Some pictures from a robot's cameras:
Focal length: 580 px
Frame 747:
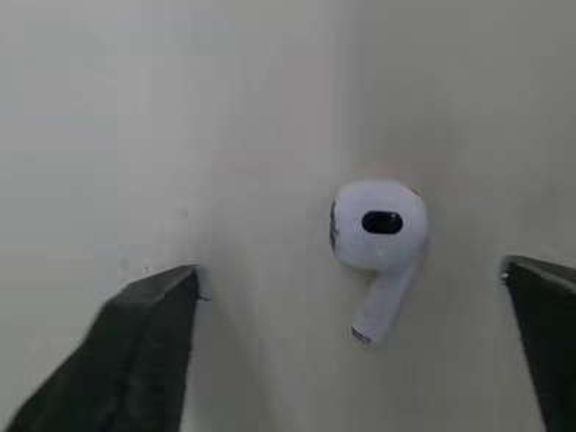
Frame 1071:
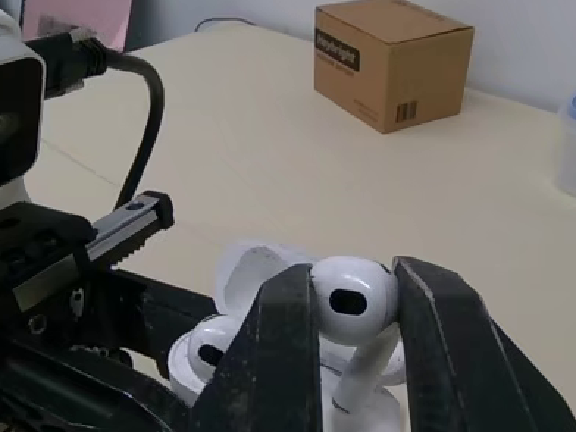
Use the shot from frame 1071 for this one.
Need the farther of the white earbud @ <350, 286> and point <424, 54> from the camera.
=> My answer is point <424, 54>.
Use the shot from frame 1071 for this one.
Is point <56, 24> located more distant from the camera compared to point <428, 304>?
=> Yes.
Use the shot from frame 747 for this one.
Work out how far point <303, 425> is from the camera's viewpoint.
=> Maybe 110mm.
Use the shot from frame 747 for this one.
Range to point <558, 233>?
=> 100mm from the camera.
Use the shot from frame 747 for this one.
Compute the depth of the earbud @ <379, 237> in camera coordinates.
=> Estimated at 96mm.
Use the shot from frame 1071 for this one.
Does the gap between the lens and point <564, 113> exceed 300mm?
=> Yes.
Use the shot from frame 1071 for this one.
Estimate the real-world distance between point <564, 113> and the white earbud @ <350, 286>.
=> The distance is about 435mm.
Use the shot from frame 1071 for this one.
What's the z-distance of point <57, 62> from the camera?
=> It's about 174mm away.
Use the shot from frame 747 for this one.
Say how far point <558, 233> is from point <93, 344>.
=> Around 79mm.
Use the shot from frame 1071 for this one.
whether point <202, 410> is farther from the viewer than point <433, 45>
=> No.
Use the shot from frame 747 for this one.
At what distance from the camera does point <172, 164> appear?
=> 99mm or so.
